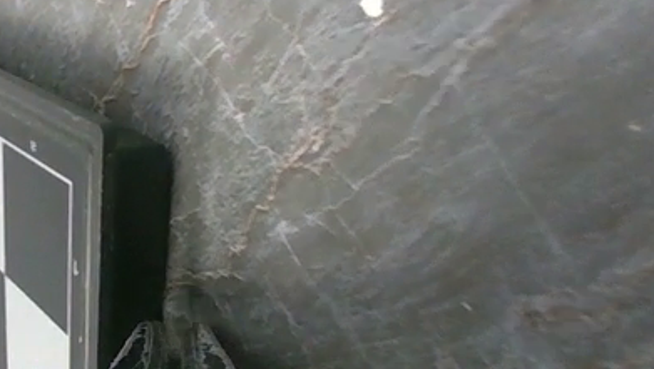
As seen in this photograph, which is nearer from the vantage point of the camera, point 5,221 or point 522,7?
point 522,7

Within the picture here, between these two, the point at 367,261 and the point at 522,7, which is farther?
the point at 367,261

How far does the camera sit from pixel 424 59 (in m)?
0.103

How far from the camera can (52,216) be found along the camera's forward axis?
14.7cm

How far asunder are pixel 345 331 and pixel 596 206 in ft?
0.149

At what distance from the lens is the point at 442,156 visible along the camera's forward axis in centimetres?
10.3

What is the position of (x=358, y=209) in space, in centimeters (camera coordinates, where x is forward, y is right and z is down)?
(11.4, 0.4, 0.4)

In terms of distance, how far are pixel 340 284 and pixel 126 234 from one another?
48 millimetres

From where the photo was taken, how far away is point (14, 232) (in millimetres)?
164

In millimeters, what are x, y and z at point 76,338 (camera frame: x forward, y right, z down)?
(147, -54, 33)

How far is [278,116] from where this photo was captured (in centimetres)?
12.4

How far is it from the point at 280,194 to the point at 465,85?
0.039m

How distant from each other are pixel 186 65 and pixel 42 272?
0.192ft

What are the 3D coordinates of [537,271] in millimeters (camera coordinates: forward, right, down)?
(95, 25, 11)

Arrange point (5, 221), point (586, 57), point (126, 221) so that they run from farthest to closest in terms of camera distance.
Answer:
point (5, 221) > point (126, 221) > point (586, 57)

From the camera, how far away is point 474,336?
0.102 metres

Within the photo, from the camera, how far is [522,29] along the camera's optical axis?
3.67 inches

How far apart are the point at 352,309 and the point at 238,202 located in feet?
0.103

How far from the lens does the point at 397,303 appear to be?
0.362 ft

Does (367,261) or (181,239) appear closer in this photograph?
(367,261)

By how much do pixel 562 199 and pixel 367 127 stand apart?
0.031 meters

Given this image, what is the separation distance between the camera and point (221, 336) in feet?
0.469

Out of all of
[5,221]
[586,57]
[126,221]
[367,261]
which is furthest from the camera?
[5,221]
